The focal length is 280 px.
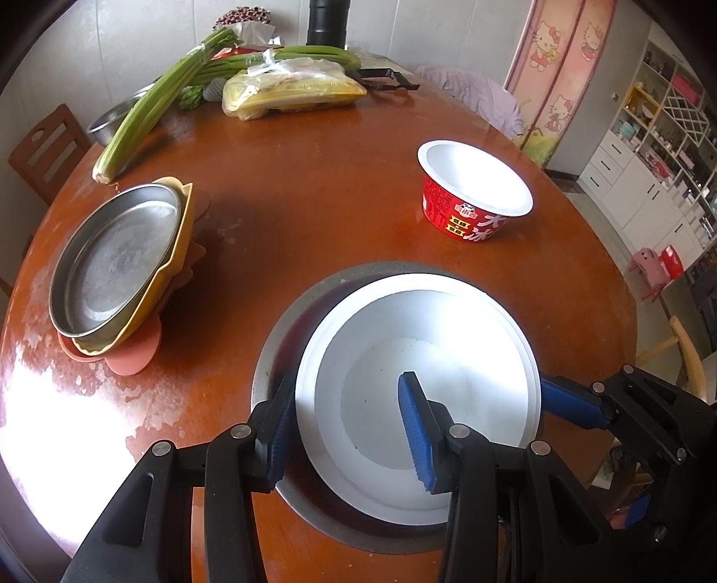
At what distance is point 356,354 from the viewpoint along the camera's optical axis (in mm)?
133

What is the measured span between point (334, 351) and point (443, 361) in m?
0.068

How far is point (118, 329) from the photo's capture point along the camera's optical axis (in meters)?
0.115

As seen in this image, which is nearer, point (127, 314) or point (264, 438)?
point (264, 438)

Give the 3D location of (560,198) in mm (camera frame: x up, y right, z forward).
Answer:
(165, 315, 310)

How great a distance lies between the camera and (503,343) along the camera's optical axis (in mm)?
117

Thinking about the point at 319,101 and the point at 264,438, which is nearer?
the point at 264,438

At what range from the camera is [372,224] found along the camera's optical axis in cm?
22.5

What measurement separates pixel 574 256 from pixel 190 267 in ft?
1.237

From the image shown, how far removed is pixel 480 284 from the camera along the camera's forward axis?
0.206 meters

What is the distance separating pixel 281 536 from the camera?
0.110 metres

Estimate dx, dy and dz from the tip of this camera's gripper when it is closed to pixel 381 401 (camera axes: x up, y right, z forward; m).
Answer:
(-0.014, 0.015, 0.008)

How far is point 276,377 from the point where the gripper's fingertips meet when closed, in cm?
3.8

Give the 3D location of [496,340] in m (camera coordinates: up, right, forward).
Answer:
(-0.016, 0.069, 0.120)

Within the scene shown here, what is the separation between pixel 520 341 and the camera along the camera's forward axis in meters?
0.113

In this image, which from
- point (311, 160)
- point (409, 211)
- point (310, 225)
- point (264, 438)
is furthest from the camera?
point (311, 160)

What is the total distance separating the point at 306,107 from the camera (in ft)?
1.085

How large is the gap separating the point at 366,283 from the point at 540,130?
2245 millimetres

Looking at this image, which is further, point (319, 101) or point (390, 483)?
point (319, 101)

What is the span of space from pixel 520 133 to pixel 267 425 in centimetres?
140.3

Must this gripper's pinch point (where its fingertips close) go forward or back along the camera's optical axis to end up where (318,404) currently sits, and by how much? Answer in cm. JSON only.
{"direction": "back", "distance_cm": 3.3}

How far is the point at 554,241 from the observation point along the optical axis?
25.1 centimetres

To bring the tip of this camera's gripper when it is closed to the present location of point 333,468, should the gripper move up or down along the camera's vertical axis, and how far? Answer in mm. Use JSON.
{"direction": "down", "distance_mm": 22}

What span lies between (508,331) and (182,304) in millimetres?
204

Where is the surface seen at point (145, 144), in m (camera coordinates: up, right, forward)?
(0.257, -0.331, 0.287)

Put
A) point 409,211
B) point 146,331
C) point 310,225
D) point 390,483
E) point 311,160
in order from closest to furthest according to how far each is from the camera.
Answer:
point 390,483 < point 146,331 < point 310,225 < point 409,211 < point 311,160

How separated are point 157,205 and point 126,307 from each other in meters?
0.109
